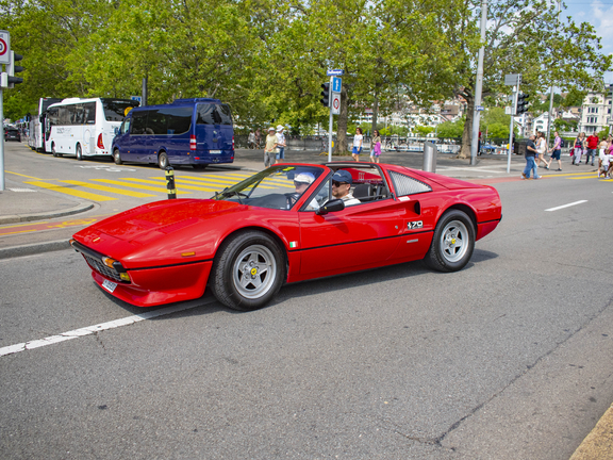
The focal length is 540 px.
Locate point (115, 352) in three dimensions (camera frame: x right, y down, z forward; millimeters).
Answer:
(-1298, 835, 3706)

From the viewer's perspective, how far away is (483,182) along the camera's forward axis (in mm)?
18999

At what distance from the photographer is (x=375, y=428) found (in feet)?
9.18

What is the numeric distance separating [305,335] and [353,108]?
130 feet

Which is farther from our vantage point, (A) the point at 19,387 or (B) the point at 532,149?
(B) the point at 532,149

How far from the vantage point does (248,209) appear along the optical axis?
477cm

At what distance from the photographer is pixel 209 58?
87.3 feet

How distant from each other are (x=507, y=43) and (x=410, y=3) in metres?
7.48

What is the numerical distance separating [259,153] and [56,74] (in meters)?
24.7

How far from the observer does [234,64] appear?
1074 inches

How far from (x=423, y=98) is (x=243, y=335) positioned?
27270 millimetres

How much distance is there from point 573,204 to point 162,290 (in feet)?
36.1

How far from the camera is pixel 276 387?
10.6ft

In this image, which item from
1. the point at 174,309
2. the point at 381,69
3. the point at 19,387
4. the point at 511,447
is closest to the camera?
the point at 511,447

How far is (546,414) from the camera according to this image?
2.98m

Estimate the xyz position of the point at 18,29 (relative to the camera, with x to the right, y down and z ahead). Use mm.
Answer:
(-23388, -16298, 44373)

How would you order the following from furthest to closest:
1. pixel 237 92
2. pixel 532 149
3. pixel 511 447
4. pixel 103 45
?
pixel 103 45 > pixel 237 92 > pixel 532 149 > pixel 511 447

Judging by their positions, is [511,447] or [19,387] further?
[19,387]

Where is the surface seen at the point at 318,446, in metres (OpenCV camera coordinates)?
(0.06, 1.05, 2.63)

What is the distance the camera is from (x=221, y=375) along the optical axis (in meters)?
3.38

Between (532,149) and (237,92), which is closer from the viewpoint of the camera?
(532,149)

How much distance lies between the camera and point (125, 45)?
28.2 metres

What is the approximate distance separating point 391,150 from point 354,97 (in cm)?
2017
